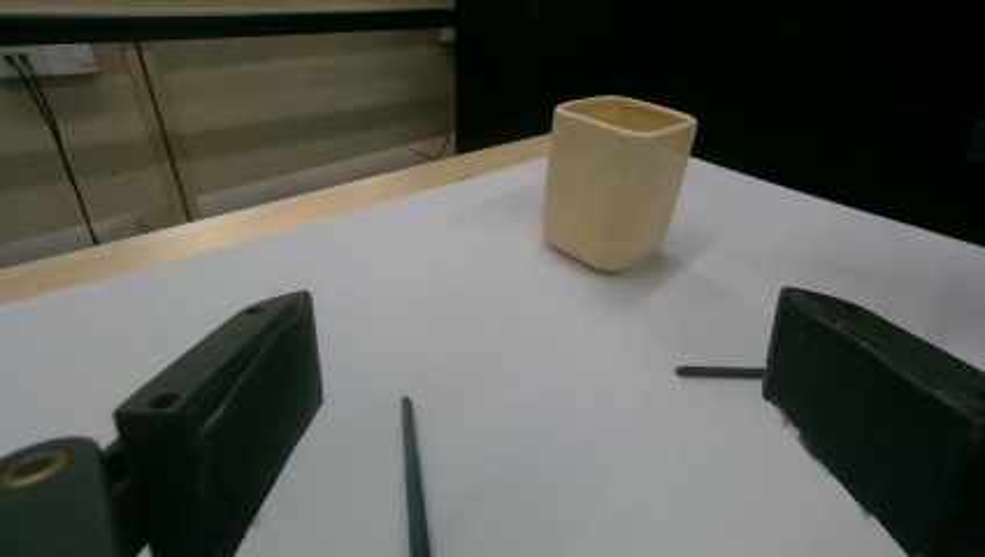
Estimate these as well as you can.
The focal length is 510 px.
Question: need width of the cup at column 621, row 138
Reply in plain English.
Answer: The breadth of the cup at column 621, row 138 is about 9.6 centimeters.

